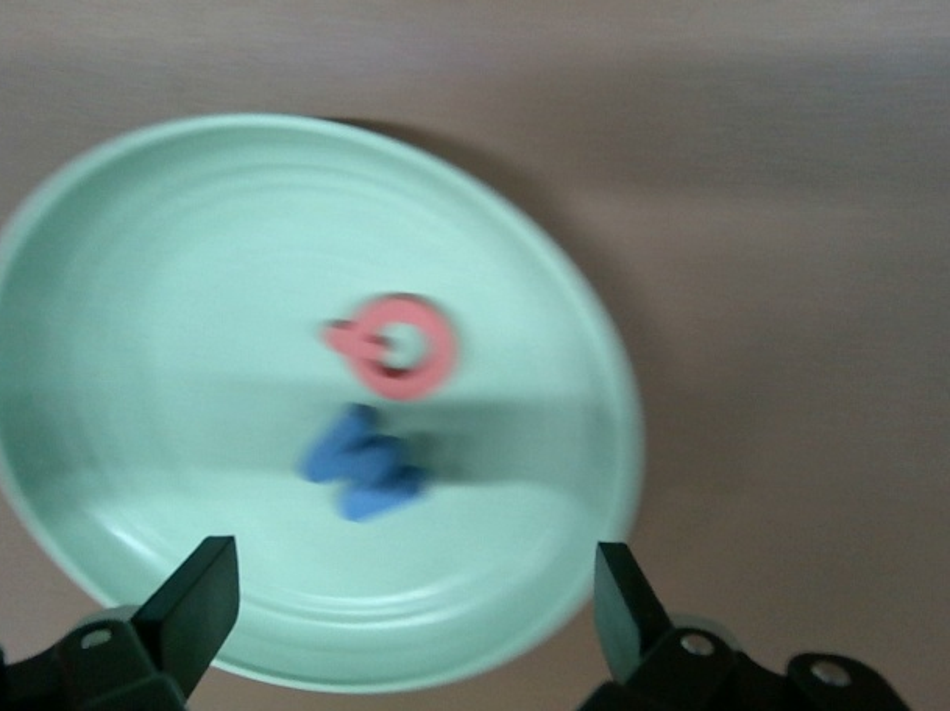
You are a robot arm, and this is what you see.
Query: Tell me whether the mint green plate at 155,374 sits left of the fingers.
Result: yes
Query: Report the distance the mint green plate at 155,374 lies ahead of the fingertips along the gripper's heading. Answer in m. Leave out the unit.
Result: 0.042
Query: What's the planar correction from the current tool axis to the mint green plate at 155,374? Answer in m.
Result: left: 0.091, up: 0.048
